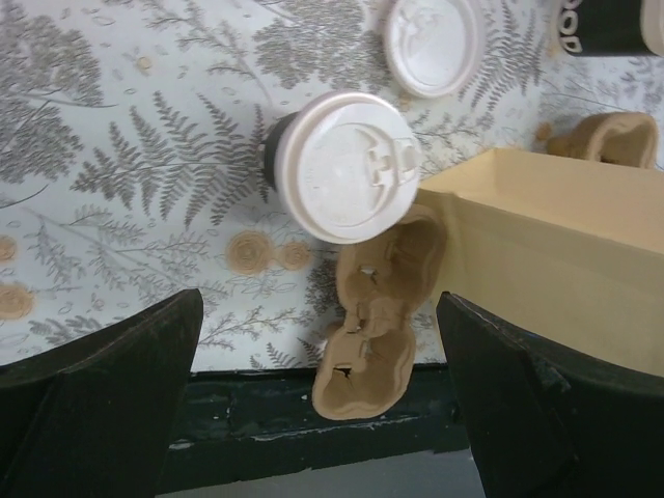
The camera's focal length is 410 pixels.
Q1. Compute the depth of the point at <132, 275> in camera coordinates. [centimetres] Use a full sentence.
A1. The point at <132, 275> appears at a camera distance of 31.4 centimeters.

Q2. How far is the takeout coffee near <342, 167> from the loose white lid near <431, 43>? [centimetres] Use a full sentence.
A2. The takeout coffee near <342, 167> and the loose white lid near <431, 43> are 18.7 centimeters apart.

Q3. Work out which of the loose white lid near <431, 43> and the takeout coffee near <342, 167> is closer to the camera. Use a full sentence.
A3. Weighing the loose white lid near <431, 43> against the takeout coffee near <342, 167> for camera distance, the nearer is the takeout coffee.

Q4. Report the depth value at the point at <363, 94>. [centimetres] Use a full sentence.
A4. The distance from the camera to the point at <363, 94> is 22.5 centimeters.

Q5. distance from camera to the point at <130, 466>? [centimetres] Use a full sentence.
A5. The point at <130, 466> is at a depth of 9.5 centimeters.

